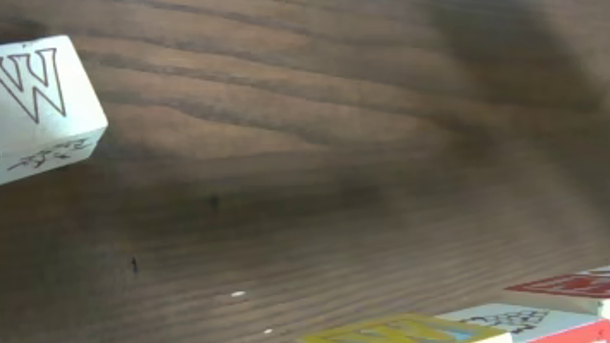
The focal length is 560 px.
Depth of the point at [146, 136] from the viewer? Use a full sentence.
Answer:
From the viewpoint of this photo, the point at [146, 136] is 199 mm away.
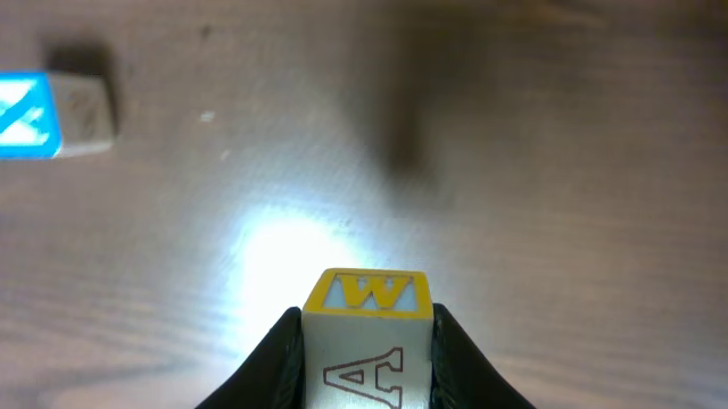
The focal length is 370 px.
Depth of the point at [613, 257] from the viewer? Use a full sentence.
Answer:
From the viewpoint of this photo, the point at [613, 257] is 166 mm away.
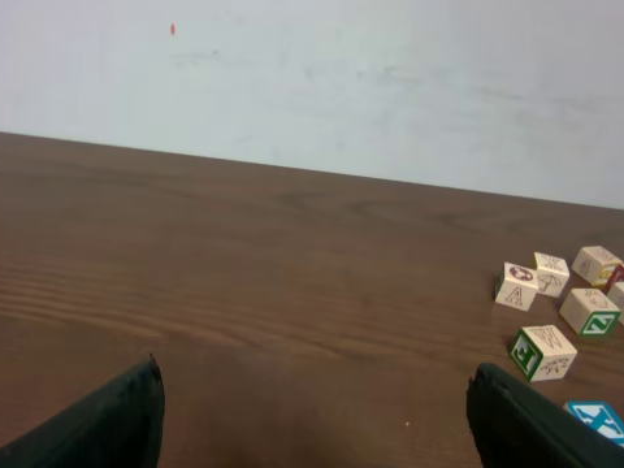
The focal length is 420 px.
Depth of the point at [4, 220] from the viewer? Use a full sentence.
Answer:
From the viewpoint of this photo, the point at [4, 220] is 429 mm away.
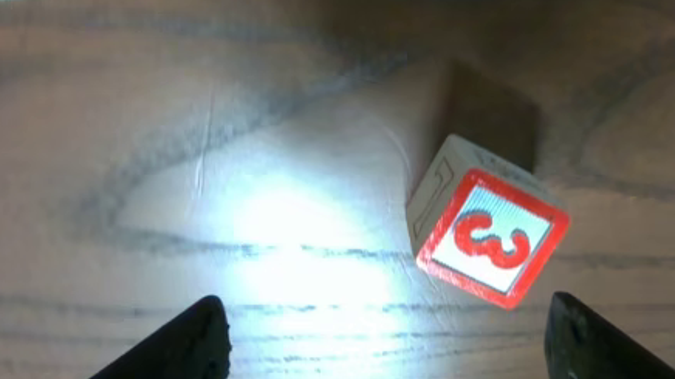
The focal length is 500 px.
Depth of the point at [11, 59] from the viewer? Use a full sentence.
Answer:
From the viewpoint of this photo, the point at [11, 59] is 143 mm away.
